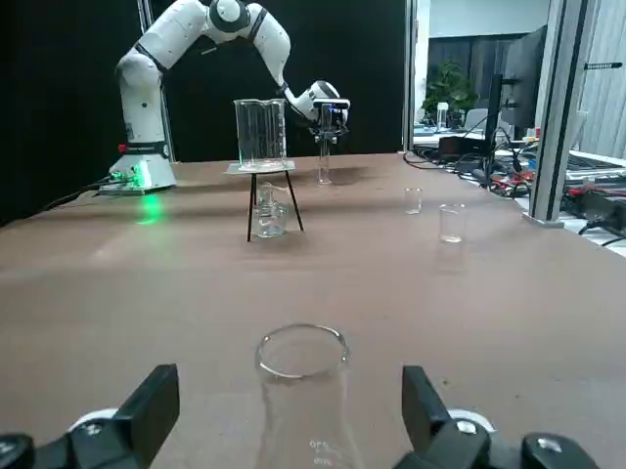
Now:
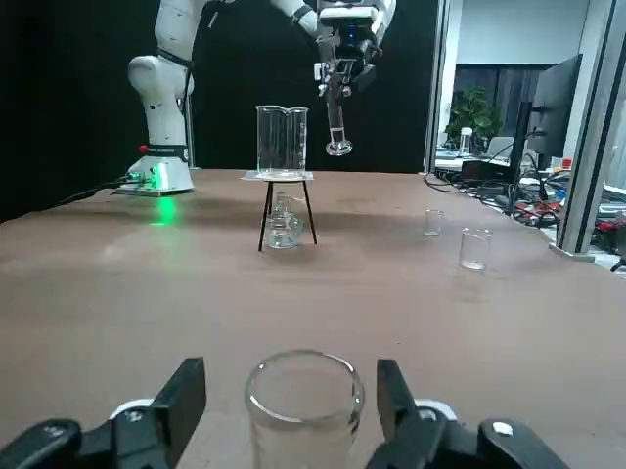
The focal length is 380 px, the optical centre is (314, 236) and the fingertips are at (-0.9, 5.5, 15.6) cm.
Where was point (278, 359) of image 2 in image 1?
[277, 333]
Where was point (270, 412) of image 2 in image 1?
[277, 373]
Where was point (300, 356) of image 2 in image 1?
[296, 329]
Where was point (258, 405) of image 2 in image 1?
[268, 369]
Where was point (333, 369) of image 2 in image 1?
[325, 338]
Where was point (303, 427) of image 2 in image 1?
[302, 382]
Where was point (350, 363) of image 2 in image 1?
[337, 331]
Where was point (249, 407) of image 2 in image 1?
[260, 372]
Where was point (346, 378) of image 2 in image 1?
[336, 345]
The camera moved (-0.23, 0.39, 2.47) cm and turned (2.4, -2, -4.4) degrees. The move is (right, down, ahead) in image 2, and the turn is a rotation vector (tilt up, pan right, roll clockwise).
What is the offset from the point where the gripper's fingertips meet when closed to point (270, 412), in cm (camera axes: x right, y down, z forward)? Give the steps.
Match in image 1: (277, 373)
Lens distortion: small, but the shift is too small to rely on once the turn is undone
Estimated depth: about 13.9 cm
Right of the camera = (x - centre x) * depth / focal length = (270 - 314) * 13.9 / 380 = -1.6 cm
Down from the camera = (y - centre y) * depth / focal length = (412 - 236) * 13.9 / 380 = 6.4 cm
From the fingertips = (right, down, depth) - fingertips = (-1.6, 6.4, 13.9) - (-0.9, 5.5, 15.6) = (-0.7, 0.9, -1.7) cm
Would closing now pinch that exact spot? yes
